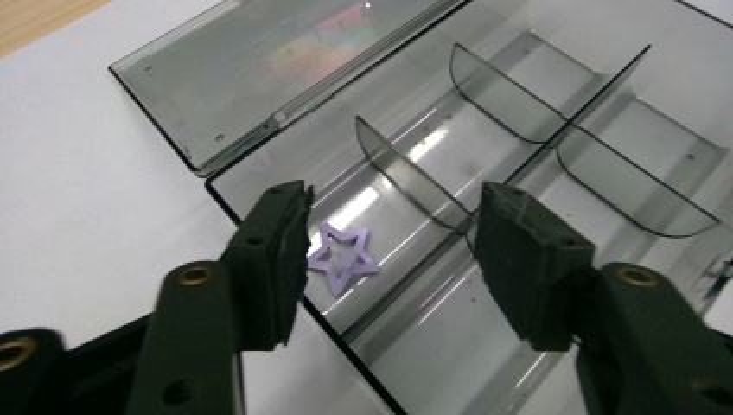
Query: the spot at (583, 275) or the spot at (277, 154) nearer to camera
Result: the spot at (583, 275)
Query: Quick one: depth of the spot at (573, 370)?
Result: 13.1 cm
Query: The spot at (218, 308) and the spot at (483, 35): which one is nearer to the camera?
Result: the spot at (218, 308)
Query: How much distance separates the camera from the spot at (206, 104)?
Result: 18.7 cm
